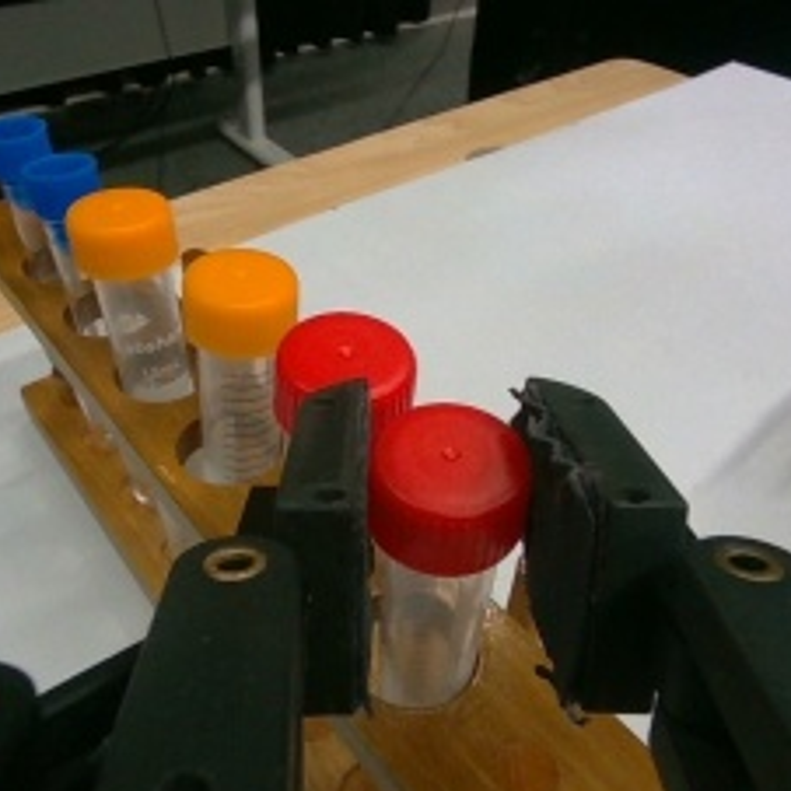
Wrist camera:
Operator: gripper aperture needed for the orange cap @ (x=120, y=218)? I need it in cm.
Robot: 2.0 cm
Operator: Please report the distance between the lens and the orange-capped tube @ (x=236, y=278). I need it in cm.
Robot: 13.7 cm
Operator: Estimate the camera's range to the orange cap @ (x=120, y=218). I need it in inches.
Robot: 5.9 in
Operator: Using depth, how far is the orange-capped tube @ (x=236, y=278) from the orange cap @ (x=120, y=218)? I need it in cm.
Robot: 3.2 cm
